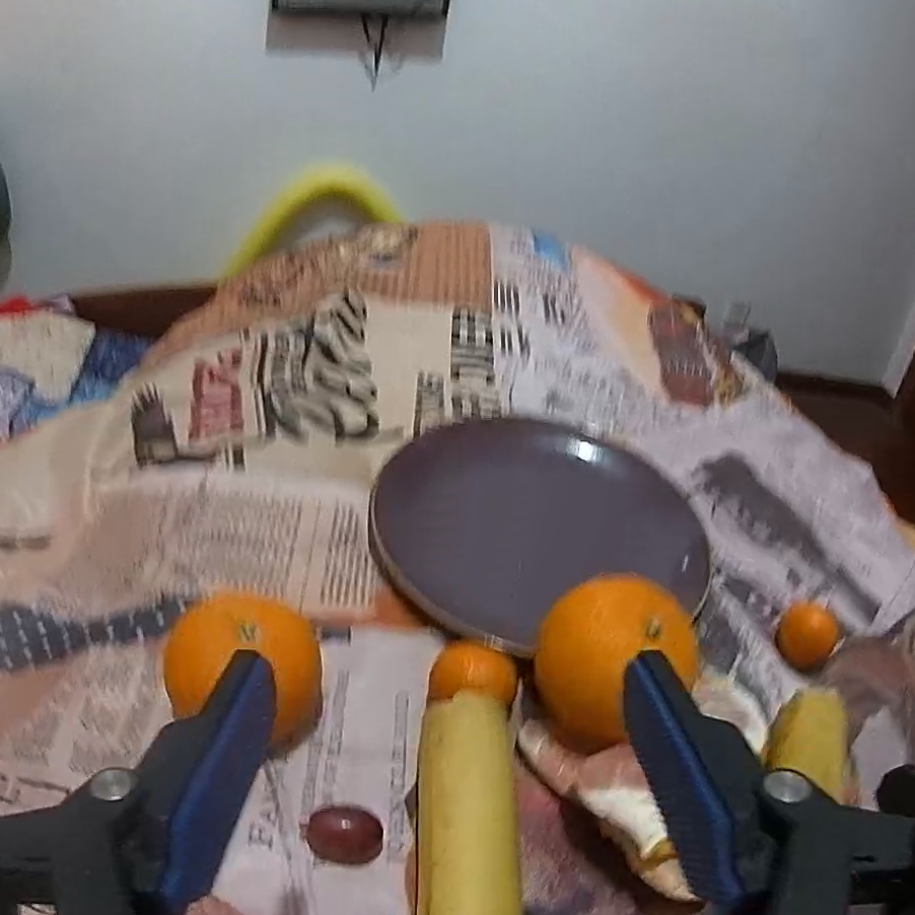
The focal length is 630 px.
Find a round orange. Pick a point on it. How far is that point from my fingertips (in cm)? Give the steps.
Where the fingertips would meet: pixel (451, 664), depth ≈ 13.1 cm
Round orange: pixel (616, 618), depth ≈ 22.0 cm
Ahead = object depth - fingertip depth = 22.0 - 13.1 = 8.9 cm
Right of the fingertips ≈ 6.0 cm
Down from the fingertips ≈ 0.8 cm
Straight-line distance = √(ahead² + right² + down²) = √(8.9² + 6.0² + 0.8²) = 10.8 cm
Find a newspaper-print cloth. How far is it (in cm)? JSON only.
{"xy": [227, 467], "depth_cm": 34.8}
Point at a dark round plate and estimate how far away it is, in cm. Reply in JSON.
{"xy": [492, 517], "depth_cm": 35.4}
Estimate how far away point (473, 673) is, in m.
0.24
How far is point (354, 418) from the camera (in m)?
0.45
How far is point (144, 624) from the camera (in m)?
0.25
